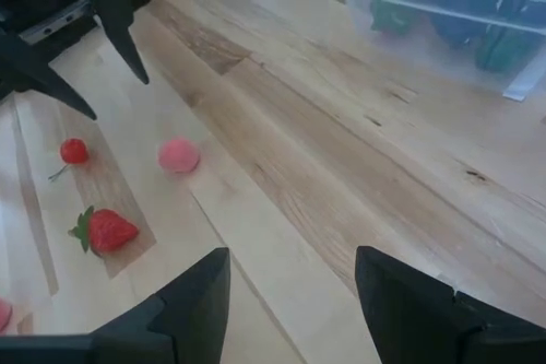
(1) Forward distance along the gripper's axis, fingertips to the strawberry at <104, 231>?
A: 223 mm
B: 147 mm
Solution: B
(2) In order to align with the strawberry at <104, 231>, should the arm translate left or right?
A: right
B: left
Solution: B
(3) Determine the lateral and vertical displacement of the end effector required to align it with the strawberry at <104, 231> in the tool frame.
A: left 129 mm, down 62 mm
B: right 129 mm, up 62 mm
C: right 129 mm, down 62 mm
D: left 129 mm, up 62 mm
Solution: A
